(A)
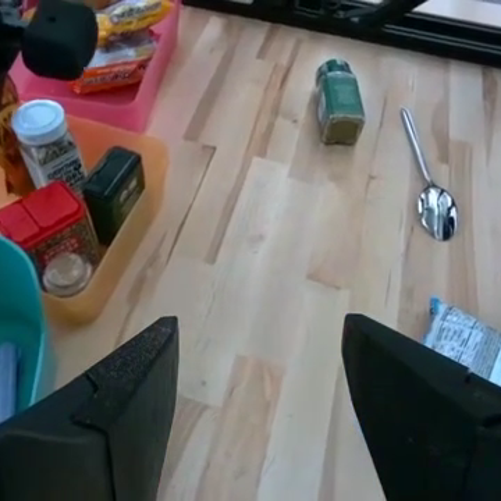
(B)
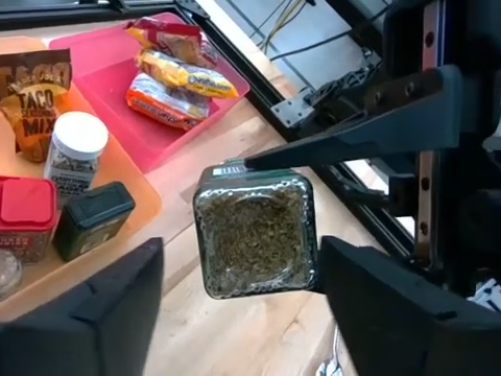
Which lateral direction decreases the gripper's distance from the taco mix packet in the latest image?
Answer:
left
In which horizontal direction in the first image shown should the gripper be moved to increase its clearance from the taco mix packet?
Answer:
left
